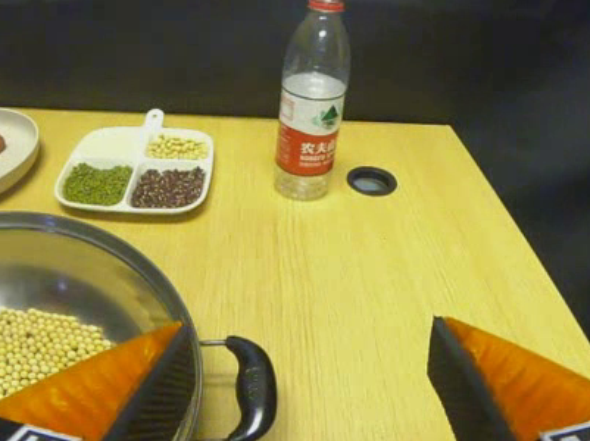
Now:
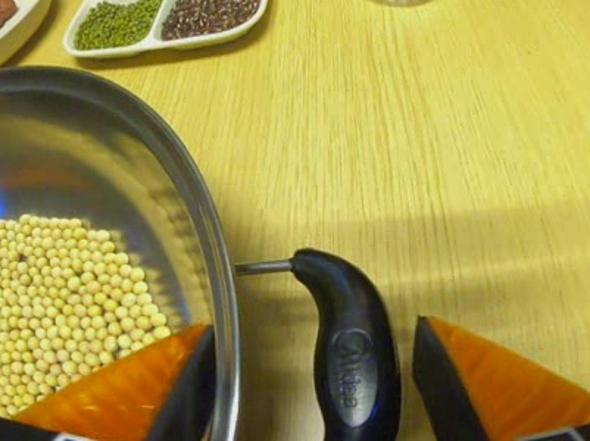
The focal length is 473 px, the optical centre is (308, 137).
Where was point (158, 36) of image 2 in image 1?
[128, 202]
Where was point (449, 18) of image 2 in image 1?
[333, 211]
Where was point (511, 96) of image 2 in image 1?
[367, 268]
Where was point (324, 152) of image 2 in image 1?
[239, 297]
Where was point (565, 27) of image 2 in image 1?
[417, 219]
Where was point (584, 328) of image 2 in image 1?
[401, 407]
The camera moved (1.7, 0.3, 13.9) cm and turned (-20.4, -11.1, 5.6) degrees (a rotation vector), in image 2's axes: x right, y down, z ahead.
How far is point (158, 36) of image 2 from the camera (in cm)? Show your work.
Same point in image 1: (128, 202)
Lens distortion: too large to triangulate
Estimated depth ≈ 30.8 cm
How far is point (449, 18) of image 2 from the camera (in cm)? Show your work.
Same point in image 1: (333, 211)
Lens distortion: too large to triangulate
Estimated depth ≈ 30.0 cm
